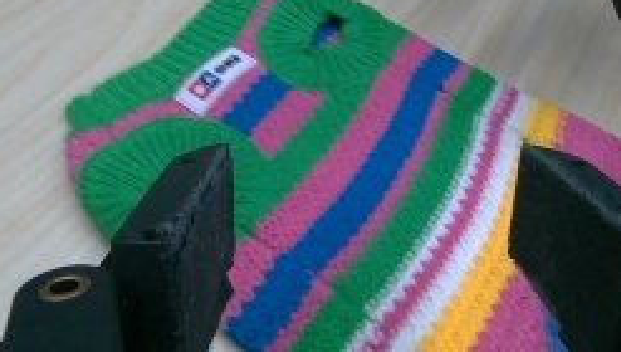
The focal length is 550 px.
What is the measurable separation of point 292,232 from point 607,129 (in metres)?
0.159

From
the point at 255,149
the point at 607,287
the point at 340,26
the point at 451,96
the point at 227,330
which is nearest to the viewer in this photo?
the point at 607,287

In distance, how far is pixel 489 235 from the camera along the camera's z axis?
200mm

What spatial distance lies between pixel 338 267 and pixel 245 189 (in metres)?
0.045

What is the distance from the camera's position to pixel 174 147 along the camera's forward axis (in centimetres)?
20.9

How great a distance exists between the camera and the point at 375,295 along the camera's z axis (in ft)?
0.595

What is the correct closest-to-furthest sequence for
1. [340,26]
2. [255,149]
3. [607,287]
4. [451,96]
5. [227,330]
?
[607,287]
[227,330]
[255,149]
[451,96]
[340,26]

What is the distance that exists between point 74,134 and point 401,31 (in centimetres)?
15.2

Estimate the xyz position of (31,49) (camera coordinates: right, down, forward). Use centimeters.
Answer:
(-12.0, -5.5, 23.5)

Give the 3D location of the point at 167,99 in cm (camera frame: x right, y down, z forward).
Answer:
(-5.8, -3.1, 22.2)

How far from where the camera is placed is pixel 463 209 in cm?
20.5

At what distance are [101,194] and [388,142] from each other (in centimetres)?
10.9

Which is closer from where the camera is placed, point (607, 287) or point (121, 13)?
point (607, 287)

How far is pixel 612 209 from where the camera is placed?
7.5cm

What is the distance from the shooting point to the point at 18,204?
0.192 meters

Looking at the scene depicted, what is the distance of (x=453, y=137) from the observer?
225mm

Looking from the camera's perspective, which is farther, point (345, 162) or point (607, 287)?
point (345, 162)

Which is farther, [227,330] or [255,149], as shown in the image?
[255,149]

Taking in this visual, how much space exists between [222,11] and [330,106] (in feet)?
0.244

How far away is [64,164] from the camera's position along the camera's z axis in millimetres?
204

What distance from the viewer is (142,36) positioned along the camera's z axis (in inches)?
9.74

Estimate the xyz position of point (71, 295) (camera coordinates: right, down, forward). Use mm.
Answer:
(-29, 14, 68)

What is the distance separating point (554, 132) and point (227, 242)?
0.187 m
